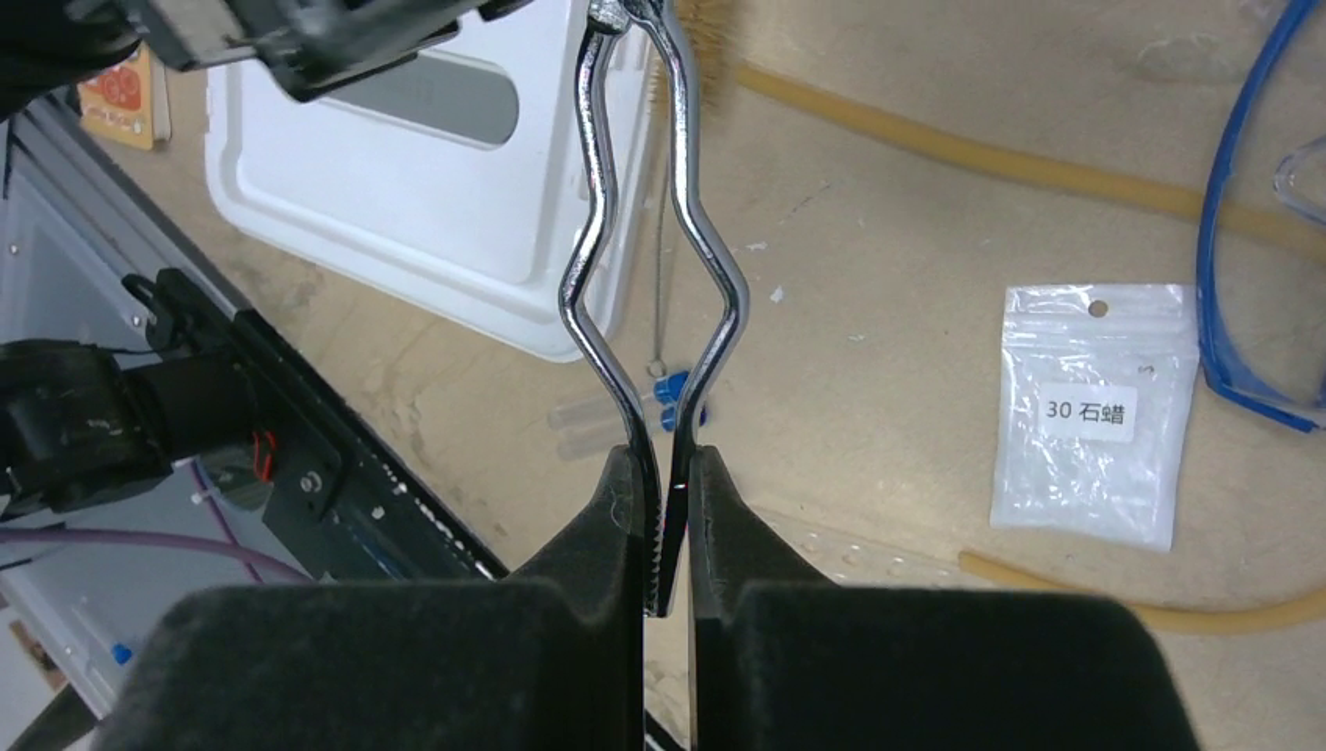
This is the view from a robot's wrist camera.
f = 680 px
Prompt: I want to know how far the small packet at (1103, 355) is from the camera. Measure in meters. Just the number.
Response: 0.235

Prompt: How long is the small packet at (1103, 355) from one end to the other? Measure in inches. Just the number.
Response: 3.6

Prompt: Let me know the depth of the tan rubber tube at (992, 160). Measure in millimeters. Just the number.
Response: 237

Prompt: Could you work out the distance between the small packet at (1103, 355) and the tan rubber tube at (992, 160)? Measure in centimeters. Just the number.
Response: 7.9

